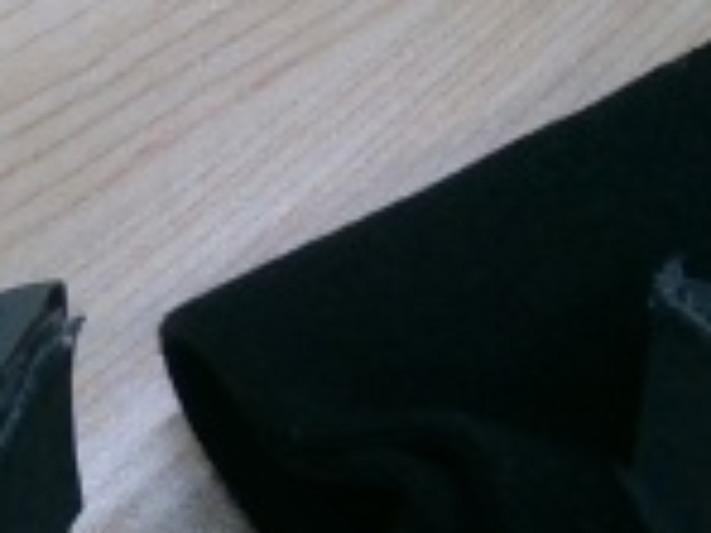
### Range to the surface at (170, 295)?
I'd estimate 5.7 inches.

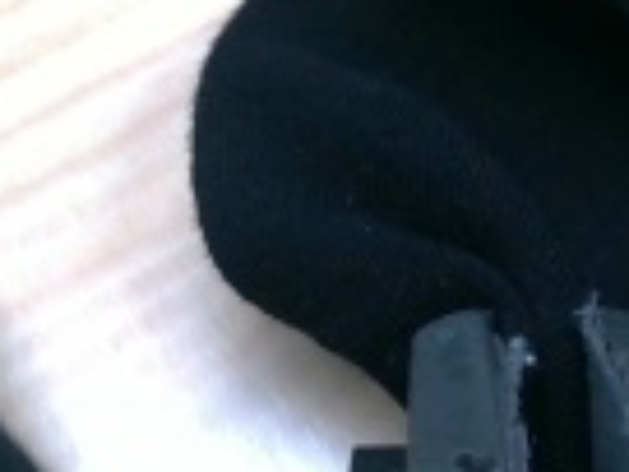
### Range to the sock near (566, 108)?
I'd estimate 4.7 inches.

